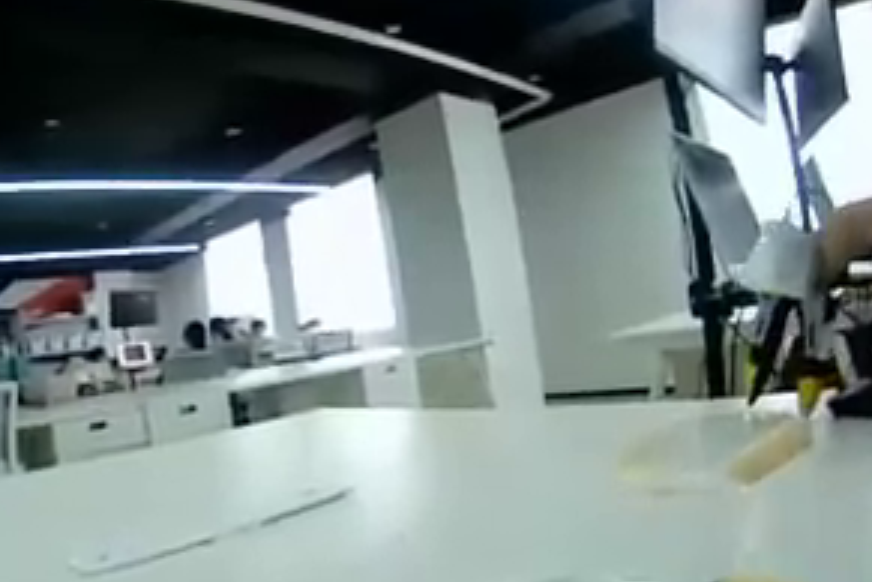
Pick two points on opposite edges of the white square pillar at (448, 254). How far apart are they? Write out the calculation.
Actual size: about 102.1 cm
Edge pixels: (394, 262), (518, 244)
Size in pixels = sqrt((518 - 394)^2 + (262 - 244)^2) = 125 px
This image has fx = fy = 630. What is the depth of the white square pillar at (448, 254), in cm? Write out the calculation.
Depth = focal length * actual size / size in pixels = 630 * 102.1 / 125 = 514.6 cm
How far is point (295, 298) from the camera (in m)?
6.653
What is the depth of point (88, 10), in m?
3.015
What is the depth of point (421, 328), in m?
5.025
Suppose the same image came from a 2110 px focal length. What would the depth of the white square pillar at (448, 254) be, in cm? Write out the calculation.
Depth = focal length * actual size / size in pixels = 2110 * 102.1 / 125 = 1723.4 cm
